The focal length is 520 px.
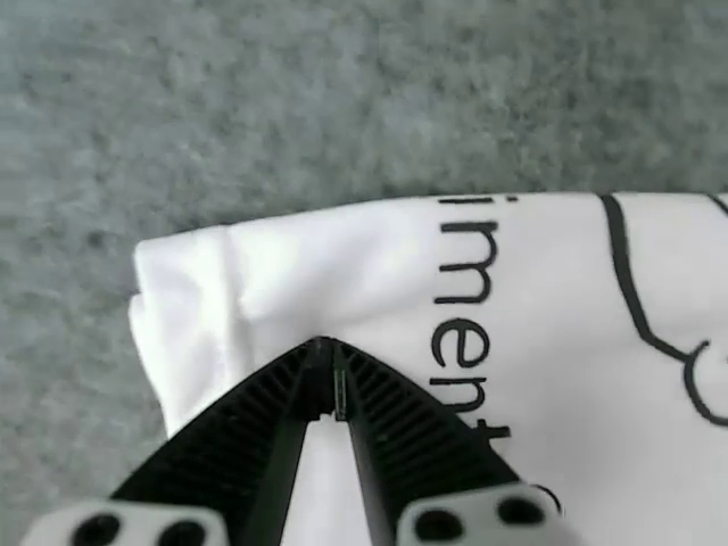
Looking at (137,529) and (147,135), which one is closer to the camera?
(137,529)

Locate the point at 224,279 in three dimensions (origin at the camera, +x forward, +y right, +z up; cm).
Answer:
(12.2, -2.9, -0.3)

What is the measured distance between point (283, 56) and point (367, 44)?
0.066 ft

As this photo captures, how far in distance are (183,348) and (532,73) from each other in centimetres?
10.6

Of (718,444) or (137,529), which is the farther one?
(718,444)

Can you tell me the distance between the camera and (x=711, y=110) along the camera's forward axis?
0.125m

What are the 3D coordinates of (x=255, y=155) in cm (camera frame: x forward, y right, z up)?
(12.7, -2.3, 2.7)

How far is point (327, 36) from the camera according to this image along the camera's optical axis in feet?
0.402

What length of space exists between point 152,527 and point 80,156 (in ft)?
0.303

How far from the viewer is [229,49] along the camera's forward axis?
0.404 ft

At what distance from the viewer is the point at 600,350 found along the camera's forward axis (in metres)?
0.135

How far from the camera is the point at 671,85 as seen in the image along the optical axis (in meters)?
0.125

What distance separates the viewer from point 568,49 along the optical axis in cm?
12.3

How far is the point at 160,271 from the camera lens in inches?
4.86

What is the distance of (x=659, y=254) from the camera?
5.11 inches

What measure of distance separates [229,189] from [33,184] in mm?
48

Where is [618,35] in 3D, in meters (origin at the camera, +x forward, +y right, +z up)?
(0.123, 0.064, 0.055)

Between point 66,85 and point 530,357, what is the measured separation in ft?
0.434

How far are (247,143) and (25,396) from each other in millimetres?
89

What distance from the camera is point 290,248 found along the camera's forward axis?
12.2 cm
